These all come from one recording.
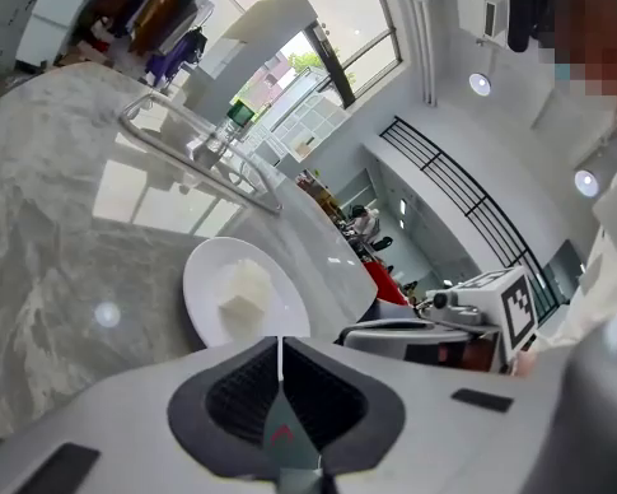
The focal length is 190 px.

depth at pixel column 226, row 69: 1.107m
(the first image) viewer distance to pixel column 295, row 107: 3.172m
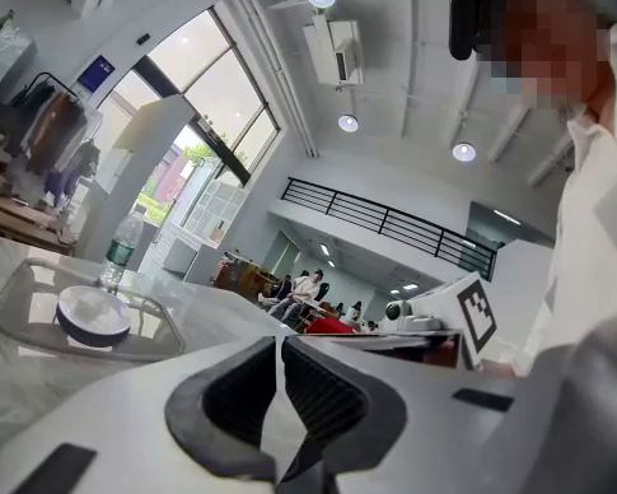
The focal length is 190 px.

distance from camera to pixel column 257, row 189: 4.735m
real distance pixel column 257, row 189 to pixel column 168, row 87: 3.077m
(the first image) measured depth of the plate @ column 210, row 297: 0.135m
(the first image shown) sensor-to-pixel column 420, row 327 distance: 0.180m
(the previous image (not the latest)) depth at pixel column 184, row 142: 0.270m
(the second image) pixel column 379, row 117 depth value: 4.787m
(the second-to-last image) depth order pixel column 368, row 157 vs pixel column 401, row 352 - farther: pixel column 368, row 157
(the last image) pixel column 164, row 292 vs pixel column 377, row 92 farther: pixel column 377, row 92
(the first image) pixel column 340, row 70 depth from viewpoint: 3.044m
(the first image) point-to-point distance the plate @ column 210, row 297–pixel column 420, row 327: 0.202m
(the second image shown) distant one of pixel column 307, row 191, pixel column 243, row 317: pixel column 307, row 191
